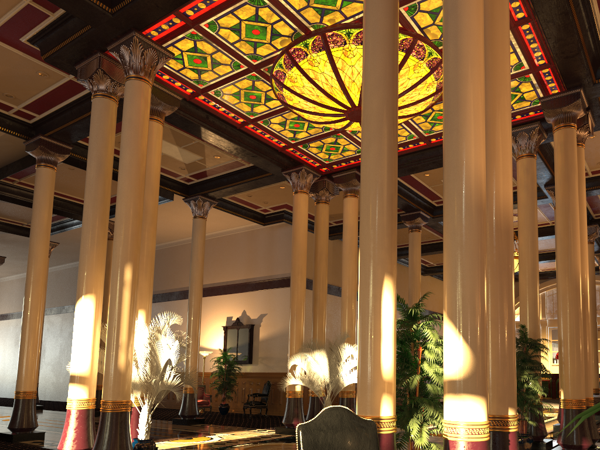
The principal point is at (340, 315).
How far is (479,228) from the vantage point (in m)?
4.11

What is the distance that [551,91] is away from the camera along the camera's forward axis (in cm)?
883

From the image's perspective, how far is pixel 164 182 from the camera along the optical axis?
12881 millimetres

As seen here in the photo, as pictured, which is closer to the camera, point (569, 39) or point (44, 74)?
point (569, 39)

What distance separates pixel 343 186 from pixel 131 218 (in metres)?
5.91

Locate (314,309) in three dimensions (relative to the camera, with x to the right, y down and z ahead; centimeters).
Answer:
(-60, -14, 1191)

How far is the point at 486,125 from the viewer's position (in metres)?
4.96

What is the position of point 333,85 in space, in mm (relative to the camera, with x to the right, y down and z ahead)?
(-158, -3565, 7878)

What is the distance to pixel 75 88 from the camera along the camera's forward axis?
8.88m

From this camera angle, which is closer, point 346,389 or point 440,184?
point 346,389

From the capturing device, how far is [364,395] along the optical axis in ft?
14.6

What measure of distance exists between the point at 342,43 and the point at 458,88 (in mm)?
3757

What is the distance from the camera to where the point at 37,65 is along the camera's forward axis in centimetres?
822

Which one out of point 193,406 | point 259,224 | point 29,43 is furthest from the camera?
point 259,224

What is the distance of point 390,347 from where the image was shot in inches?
176

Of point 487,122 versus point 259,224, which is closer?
point 487,122

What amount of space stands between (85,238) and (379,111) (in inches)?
190

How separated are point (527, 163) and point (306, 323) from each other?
8.70 m

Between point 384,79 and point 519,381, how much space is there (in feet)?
17.3

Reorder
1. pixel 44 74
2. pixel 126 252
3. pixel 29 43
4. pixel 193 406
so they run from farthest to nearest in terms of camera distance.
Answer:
pixel 193 406 → pixel 44 74 → pixel 29 43 → pixel 126 252

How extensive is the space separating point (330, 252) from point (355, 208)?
5.93 metres

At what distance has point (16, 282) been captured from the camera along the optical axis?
2649 cm

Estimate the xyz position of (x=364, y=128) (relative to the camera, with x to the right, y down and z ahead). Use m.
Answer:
(0.20, -1.75, 4.77)
